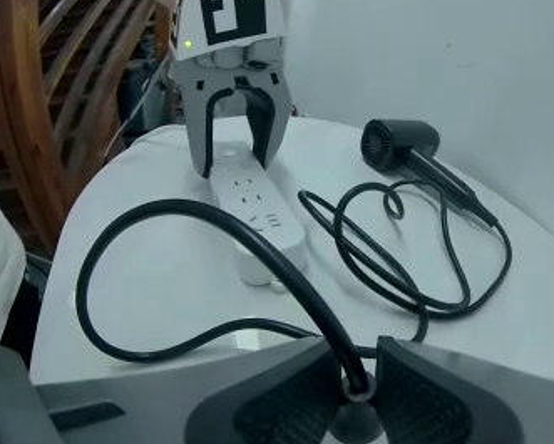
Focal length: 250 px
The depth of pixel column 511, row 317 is 13.6 cm.
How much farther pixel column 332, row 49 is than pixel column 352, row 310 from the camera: 95.1 cm.
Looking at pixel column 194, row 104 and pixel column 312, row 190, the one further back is pixel column 312, row 190.
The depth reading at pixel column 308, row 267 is 20.4 cm.
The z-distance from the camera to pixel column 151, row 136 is 42.9 cm.
